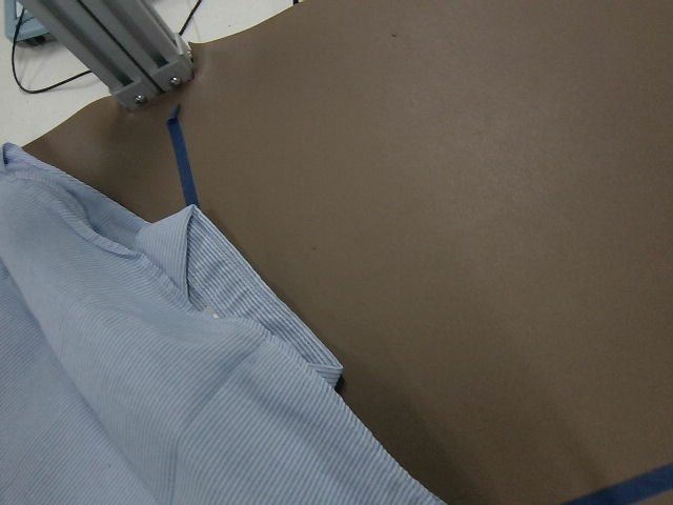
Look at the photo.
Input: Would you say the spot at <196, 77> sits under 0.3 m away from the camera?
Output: no
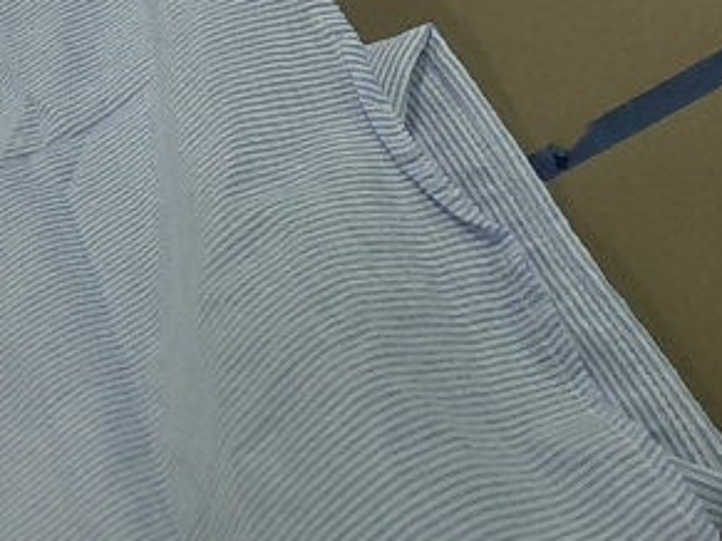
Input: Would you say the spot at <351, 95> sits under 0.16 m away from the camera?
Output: no
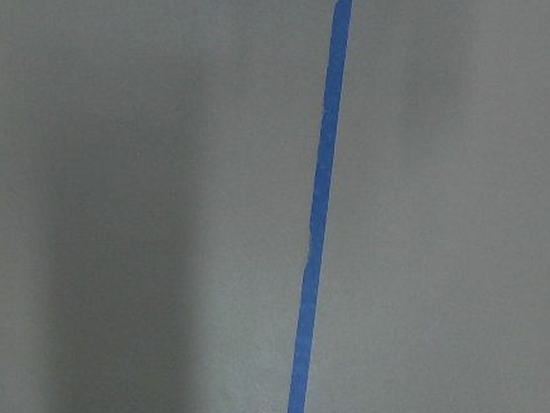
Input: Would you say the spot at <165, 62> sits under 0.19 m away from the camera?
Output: no
